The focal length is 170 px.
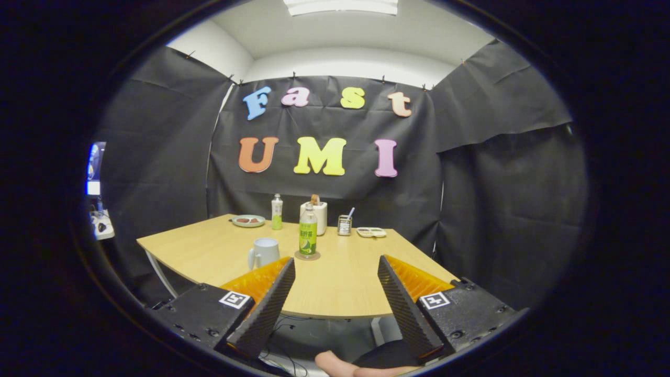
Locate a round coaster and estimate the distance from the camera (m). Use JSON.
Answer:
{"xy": [307, 256], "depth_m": 0.558}

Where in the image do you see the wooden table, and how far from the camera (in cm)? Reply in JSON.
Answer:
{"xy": [335, 283], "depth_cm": 39.2}

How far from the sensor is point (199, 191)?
3.036 ft

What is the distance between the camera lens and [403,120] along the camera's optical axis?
1146 millimetres

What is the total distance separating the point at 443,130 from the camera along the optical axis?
3.361 ft

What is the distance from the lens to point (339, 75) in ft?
3.744

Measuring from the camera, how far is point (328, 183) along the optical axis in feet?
3.699

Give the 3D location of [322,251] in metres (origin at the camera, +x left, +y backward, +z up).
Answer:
(0.067, -0.623, -0.268)

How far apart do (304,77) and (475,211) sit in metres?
1.759

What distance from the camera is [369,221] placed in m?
1.129

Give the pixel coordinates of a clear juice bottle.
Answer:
(308,230)

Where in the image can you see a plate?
(248,220)

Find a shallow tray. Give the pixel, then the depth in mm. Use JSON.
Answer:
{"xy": [371, 232], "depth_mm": 901}

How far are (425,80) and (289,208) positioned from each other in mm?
1815

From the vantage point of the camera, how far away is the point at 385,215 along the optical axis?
1.129 m

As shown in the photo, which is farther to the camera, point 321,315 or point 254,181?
point 254,181

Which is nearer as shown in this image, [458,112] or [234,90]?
[458,112]

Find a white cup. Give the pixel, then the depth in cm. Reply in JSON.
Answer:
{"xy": [263, 252], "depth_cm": 41.4}

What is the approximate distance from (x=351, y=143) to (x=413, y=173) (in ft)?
1.667

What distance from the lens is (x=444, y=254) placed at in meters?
0.971

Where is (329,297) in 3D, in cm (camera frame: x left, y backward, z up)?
(2.4, -31.9, -28.3)

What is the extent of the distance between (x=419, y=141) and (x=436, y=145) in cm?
15.4

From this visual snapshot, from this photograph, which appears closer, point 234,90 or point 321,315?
point 321,315
